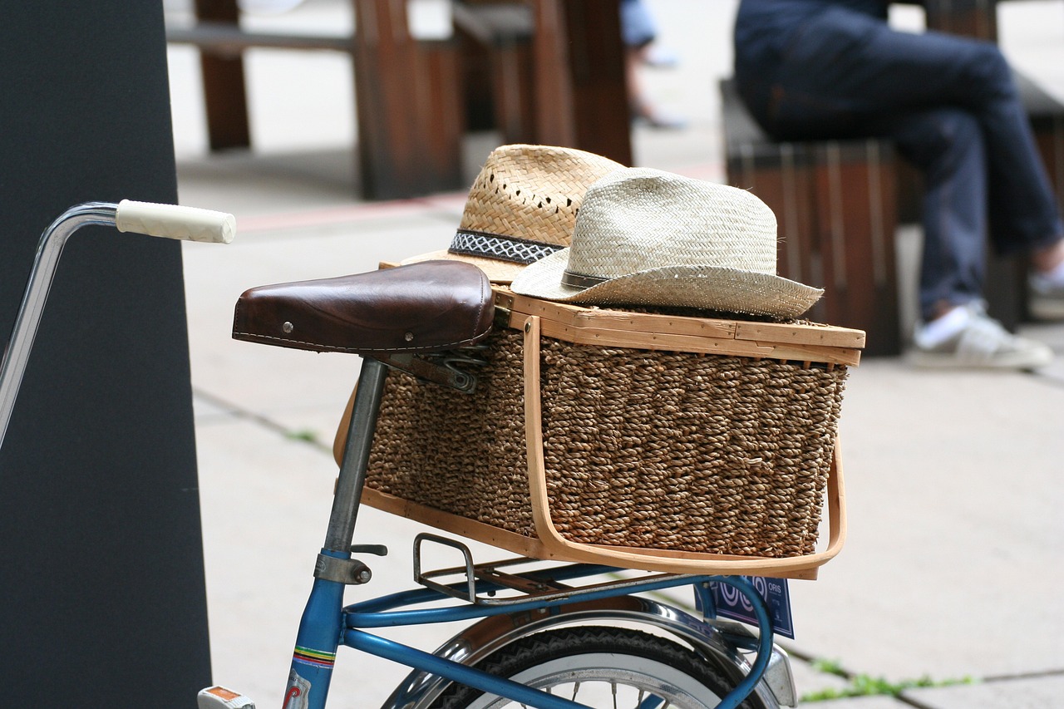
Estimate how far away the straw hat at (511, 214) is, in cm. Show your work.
Opposite edges: (402, 263), (622, 167)
Real span ~ 22.6 cm
Span in the image = sqrt((622 - 402)**2 + (263 - 167)**2) = 240 px
Focal length ~ 6870 px
Distance from the camera = focal length * real span / span in the image = 6870 * 22.6 / 240 = 646.9 cm
